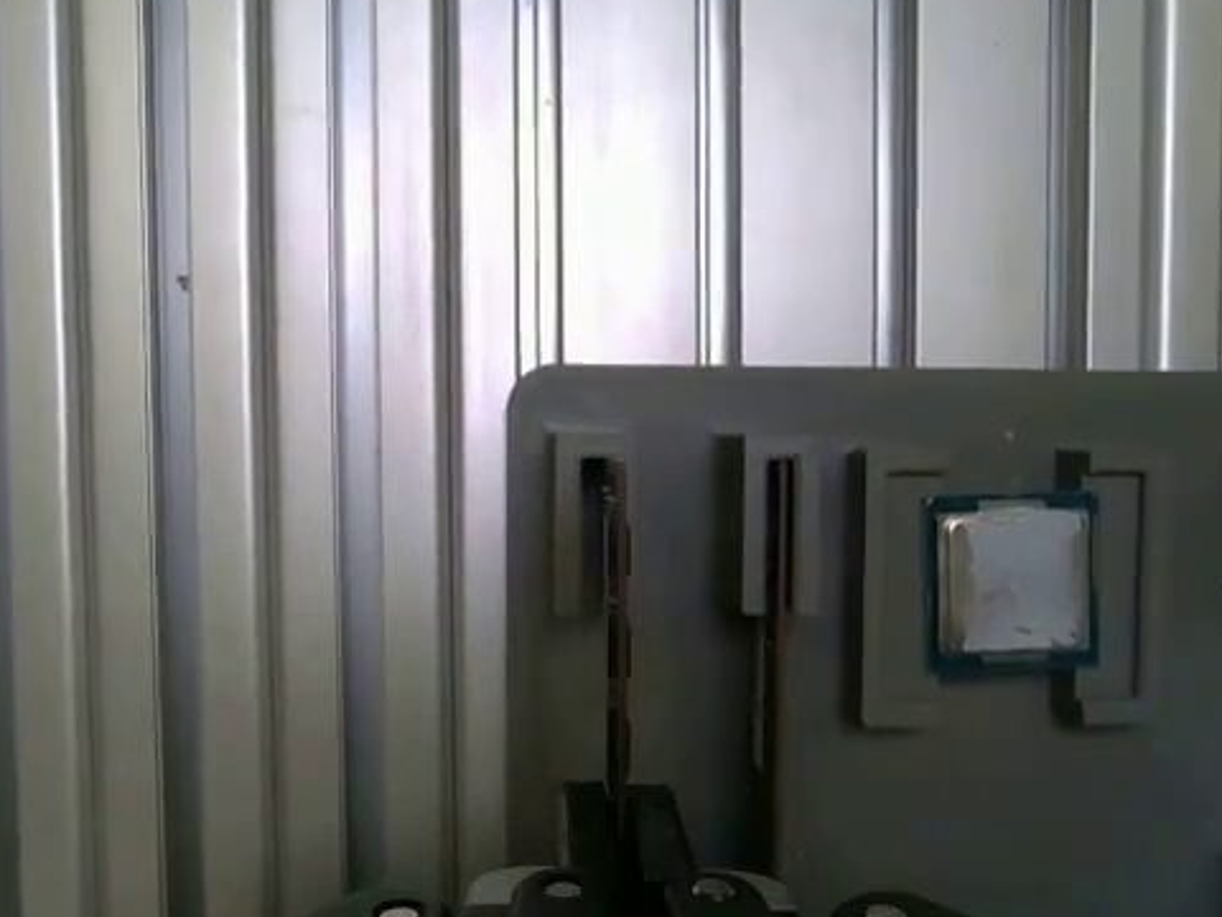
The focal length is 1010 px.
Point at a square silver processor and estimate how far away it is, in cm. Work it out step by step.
Pixel: (1014, 559)
Opposite edges: (938, 579), (1090, 579)
Span in the image = 1090 - 938 = 152 px
True span ~ 3.2 cm
Distance = focal length * true span / span in the image = 1010 * 3.2 / 152 = 21.3 cm
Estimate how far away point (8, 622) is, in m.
0.215
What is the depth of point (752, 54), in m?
0.216
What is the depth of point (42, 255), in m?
0.211
